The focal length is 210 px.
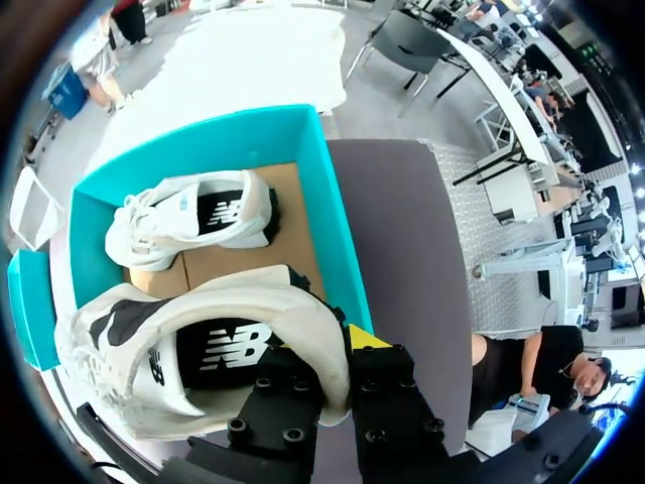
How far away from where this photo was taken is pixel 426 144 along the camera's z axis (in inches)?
16.86

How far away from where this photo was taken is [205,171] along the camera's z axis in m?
0.260

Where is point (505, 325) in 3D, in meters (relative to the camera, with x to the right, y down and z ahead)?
(1.677, 0.768, 1.514)

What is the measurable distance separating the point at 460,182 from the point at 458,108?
1.128 meters

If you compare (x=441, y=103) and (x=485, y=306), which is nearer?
(x=485, y=306)

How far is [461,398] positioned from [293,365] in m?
0.585

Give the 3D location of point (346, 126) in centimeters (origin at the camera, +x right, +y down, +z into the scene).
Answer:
(6.3, -81.3, 126.0)

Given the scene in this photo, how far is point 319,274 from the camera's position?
0.321 meters

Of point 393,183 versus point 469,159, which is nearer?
point 393,183

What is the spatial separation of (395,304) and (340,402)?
0.996 ft

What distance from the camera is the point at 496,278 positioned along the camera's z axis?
1.500 meters

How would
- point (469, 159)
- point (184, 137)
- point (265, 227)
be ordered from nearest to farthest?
point (184, 137)
point (265, 227)
point (469, 159)

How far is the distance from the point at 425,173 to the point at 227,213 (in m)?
0.390

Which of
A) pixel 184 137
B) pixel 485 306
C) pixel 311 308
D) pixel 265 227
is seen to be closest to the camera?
pixel 311 308

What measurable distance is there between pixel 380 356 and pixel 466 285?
0.429 meters

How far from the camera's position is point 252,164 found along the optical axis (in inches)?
11.58

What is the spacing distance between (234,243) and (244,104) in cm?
68.2

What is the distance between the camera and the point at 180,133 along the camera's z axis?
6.38 inches

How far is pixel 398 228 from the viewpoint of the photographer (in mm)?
376

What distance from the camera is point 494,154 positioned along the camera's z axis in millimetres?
1397

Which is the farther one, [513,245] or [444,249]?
[513,245]

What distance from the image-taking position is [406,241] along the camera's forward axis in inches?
14.87

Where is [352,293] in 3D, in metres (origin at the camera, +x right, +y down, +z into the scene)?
(0.015, 0.045, 0.207)
